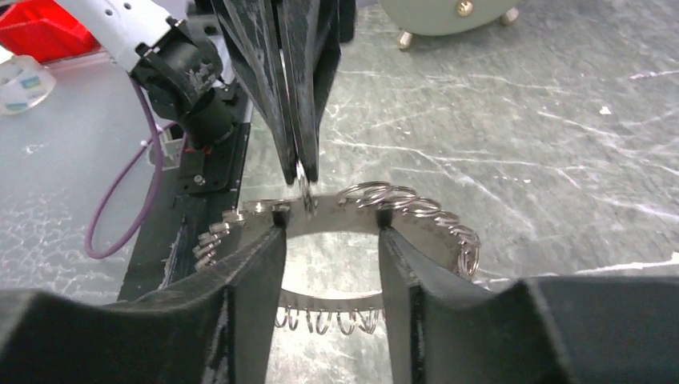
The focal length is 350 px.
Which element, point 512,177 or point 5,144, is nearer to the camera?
point 512,177

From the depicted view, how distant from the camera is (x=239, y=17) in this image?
11.0 cm

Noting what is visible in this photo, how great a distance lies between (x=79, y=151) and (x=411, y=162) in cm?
49.8

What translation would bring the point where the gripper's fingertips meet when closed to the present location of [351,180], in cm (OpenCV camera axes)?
(1.3, -3.0, 25.3)

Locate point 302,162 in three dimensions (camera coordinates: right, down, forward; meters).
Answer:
(-0.015, -0.010, 0.121)

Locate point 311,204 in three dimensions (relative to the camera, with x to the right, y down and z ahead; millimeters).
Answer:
(-13, 5, 135)

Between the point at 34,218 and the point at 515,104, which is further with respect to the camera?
the point at 34,218

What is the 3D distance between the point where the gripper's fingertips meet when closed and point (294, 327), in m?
0.198

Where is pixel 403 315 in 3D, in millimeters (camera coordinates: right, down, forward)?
(15, 32, 90)

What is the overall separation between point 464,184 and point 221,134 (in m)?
0.309

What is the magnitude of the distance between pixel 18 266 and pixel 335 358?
0.412 metres

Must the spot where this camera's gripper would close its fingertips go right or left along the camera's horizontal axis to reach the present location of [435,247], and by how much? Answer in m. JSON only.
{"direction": "right", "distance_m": 0.044}

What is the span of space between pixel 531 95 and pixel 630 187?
5.99 inches

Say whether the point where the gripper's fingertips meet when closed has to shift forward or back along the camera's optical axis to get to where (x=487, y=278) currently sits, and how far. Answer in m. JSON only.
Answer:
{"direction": "forward", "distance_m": 0.164}

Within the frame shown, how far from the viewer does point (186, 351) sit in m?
0.058

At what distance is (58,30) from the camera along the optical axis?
26.01 inches

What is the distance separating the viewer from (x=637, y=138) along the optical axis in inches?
14.27

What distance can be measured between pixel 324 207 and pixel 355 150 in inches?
11.69

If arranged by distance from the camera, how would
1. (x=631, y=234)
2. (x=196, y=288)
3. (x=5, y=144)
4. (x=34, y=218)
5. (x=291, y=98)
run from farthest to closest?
(x=5, y=144), (x=34, y=218), (x=631, y=234), (x=291, y=98), (x=196, y=288)

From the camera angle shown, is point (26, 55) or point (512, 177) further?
point (26, 55)

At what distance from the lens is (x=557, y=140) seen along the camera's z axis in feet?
1.247

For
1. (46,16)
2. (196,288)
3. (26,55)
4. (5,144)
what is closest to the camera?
(196,288)

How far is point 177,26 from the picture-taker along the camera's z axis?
0.362 metres

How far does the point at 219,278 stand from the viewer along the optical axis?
0.087m

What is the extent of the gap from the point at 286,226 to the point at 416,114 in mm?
338

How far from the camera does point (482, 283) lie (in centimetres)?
31.1

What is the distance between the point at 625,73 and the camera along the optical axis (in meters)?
0.415
